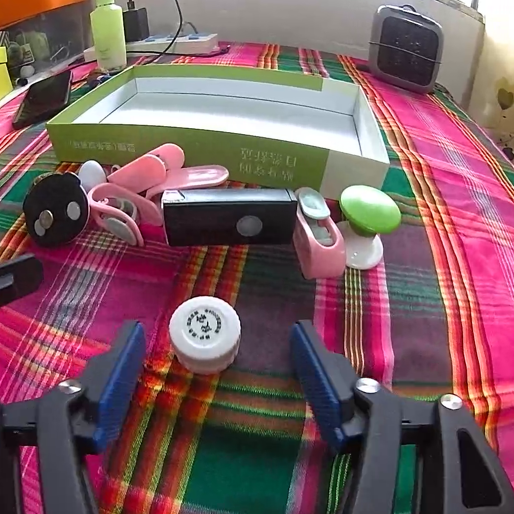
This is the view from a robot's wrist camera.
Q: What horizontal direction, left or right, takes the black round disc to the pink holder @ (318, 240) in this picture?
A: right
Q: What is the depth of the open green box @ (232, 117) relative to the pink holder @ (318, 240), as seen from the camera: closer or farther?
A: farther
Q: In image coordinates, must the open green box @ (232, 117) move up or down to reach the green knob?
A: down
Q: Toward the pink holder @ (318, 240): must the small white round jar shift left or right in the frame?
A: right
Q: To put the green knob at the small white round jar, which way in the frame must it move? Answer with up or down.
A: down
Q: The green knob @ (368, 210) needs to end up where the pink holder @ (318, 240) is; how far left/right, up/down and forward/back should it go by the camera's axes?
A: left by 2.6 cm, then down by 1.4 cm, then forward by 0.3 cm
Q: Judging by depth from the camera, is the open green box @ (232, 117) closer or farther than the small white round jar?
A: farther
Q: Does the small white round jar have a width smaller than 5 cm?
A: yes
